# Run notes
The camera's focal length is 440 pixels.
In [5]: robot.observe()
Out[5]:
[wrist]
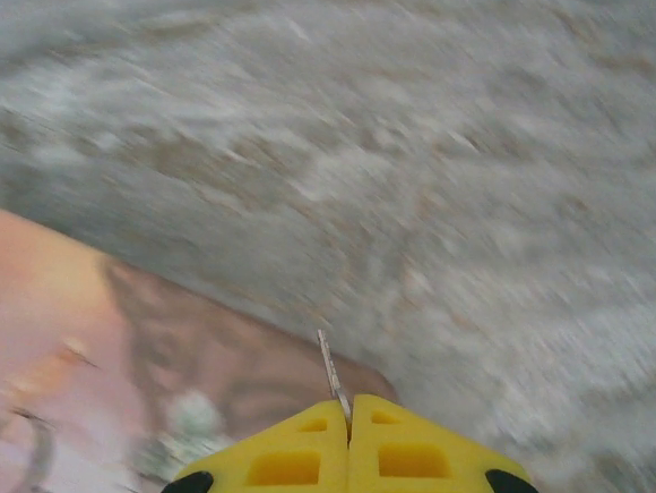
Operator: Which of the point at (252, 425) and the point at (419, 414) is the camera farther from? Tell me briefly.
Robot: The point at (419, 414) is more distant.
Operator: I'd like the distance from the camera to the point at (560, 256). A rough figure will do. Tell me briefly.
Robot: Roughly 8in from the viewpoint.
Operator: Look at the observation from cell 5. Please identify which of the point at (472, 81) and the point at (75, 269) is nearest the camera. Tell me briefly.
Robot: The point at (75, 269) sits closer.
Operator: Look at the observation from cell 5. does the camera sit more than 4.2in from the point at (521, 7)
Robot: Yes
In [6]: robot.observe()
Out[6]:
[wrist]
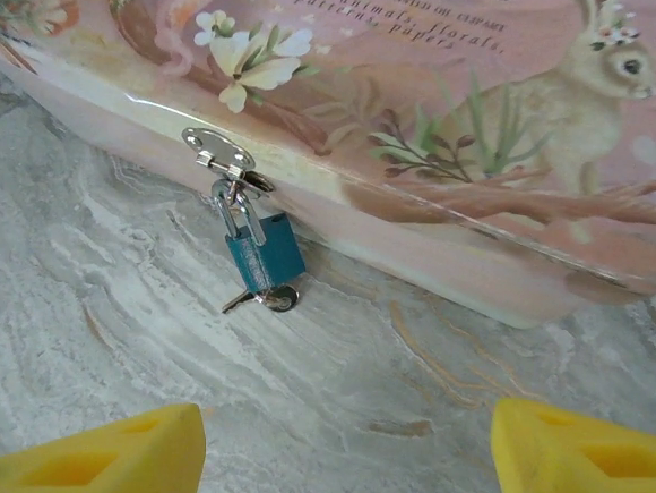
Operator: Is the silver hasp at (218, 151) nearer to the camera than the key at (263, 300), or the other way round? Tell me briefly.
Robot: Going with the silver hasp.
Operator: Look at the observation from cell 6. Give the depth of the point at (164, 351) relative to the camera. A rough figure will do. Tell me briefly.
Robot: It's roughly 7in from the lens.
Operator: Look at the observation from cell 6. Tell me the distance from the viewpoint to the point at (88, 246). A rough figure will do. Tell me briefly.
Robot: That's 8in.
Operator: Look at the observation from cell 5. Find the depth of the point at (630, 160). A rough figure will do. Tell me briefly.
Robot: Depth: 9in.
